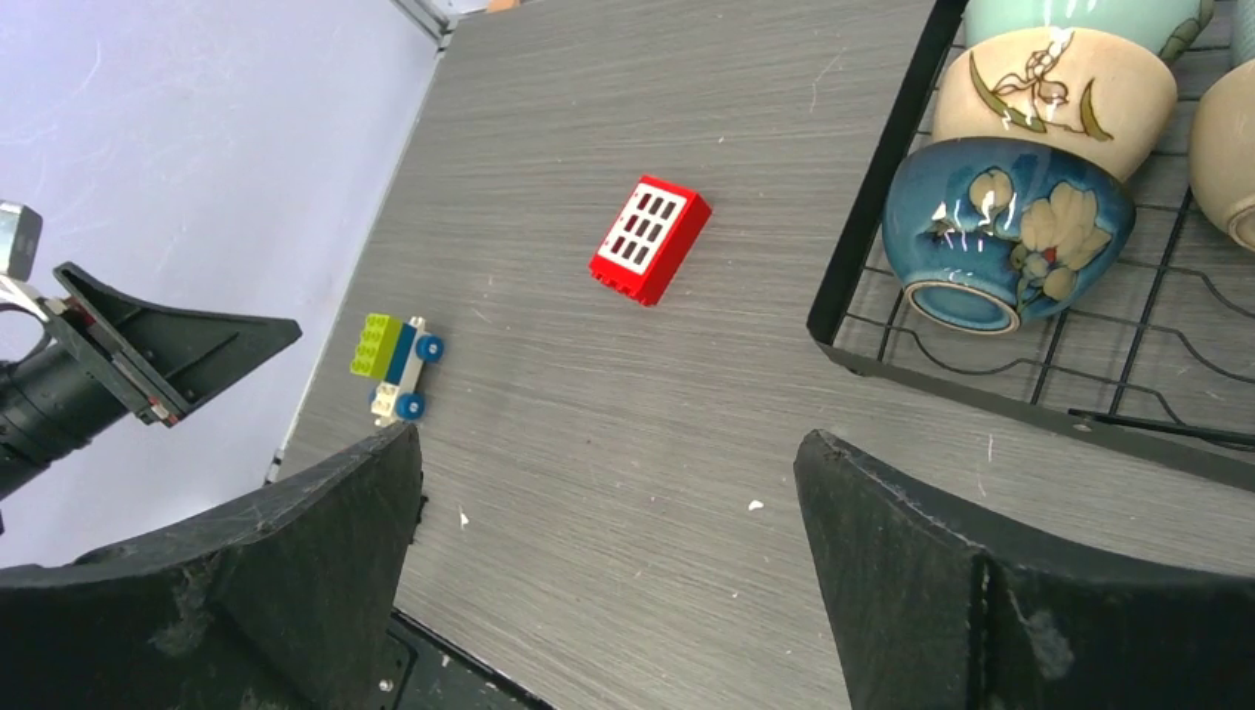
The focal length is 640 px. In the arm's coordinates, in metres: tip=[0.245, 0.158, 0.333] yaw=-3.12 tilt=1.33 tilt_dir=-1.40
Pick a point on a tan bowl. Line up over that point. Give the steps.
Tan bowl: pixel (1069, 89)
Spot straight below the gripper: (877, 568)
Error right in the image ≈ 0.147 m
Error up in the image ≈ 0.206 m
Image right, in the arm's axes = (cos(yaw), sin(yaw)) = (cos(-3.12), sin(-3.12)) = (-1.000, -0.022)
Image up, in the arm's axes = (-sin(yaw), cos(yaw)) = (0.022, -1.000)
Move = error right × image right + error up × image up = 0.147 × (-1.000, -0.022) + 0.206 × (0.022, -1.000) = (-0.142, -0.209) m
New position = tip + move = (0.245, 0.158) + (-0.142, -0.209) = (0.103, -0.051) m
Distance to move = √((-0.142)² + (-0.209)²) = 0.253 m
Already lined up (within 0.02 m)? 0.253 ≥ 0.02, so no
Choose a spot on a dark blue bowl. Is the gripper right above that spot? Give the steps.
Dark blue bowl: pixel (1008, 215)
Spot straight below the gripper: (877, 568)
Error right in the image ≈ 0.108 m
Error up in the image ≈ 0.144 m
Image right, in the arm's axes = (cos(yaw), sin(yaw)) = (cos(-3.12), sin(-3.12)) = (-1.000, -0.022)
Image up, in the arm's axes = (-sin(yaw), cos(yaw)) = (0.022, -1.000)
Move = error right × image right + error up × image up = 0.108 × (-1.000, -0.022) + 0.144 × (0.022, -1.000) = (-0.105, -0.146) m
New position = tip + move = (0.245, 0.158) + (-0.105, -0.146) = (0.140, 0.012) m
Distance to move = √((-0.105)² + (-0.146)²) = 0.180 m
Lined up (within 0.02 m)? 0.180 ≥ 0.02, so no
